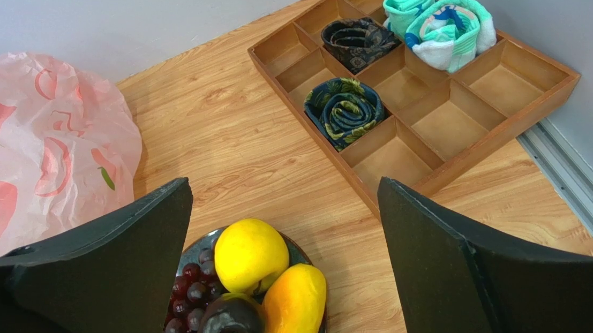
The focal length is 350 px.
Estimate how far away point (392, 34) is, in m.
0.45
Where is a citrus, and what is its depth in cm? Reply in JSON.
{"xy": [251, 255], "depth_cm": 34.0}
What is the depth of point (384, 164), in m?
0.43
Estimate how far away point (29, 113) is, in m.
0.43
